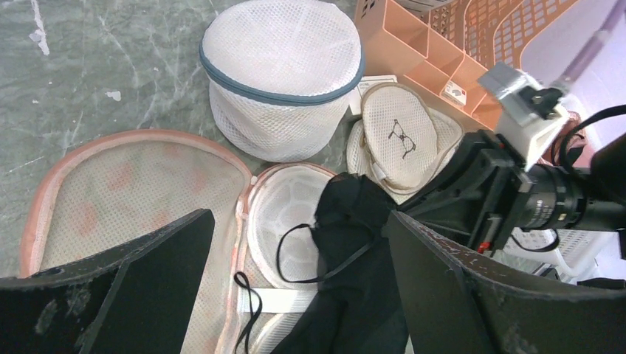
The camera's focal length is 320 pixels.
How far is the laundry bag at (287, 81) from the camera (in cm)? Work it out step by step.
Actual size ~ 13.4 cm
Edge pixels: (210, 81), (358, 81)
Size in the image = 358 - 210 = 148 px
Depth = focal length * actual size / size in the image = 320 * 13.4 / 148 = 29.0 cm
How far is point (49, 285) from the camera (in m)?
0.06
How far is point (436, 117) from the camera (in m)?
0.51
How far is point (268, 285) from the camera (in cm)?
32.2
